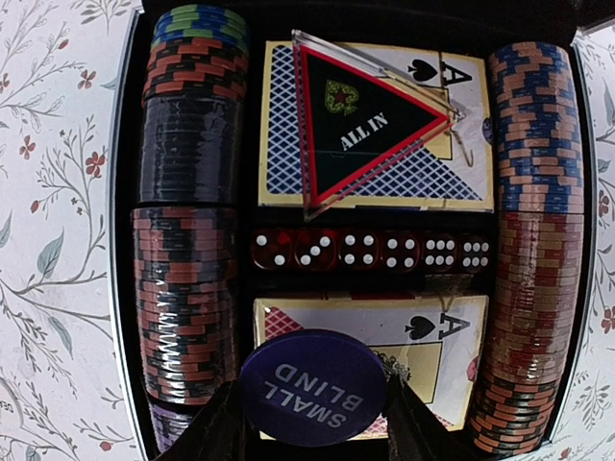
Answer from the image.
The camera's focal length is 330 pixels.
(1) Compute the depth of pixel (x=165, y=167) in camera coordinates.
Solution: I'd estimate 0.097 metres.
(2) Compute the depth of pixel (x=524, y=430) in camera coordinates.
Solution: I'd estimate 0.098 metres.
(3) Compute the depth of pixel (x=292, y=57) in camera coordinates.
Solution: I'd estimate 0.111 metres.
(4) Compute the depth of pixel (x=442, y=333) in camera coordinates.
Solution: I'd estimate 0.115 metres.
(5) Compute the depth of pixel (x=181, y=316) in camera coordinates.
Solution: I'd estimate 0.097 metres.
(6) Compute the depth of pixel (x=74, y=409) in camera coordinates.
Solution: I'd estimate 0.142 metres.
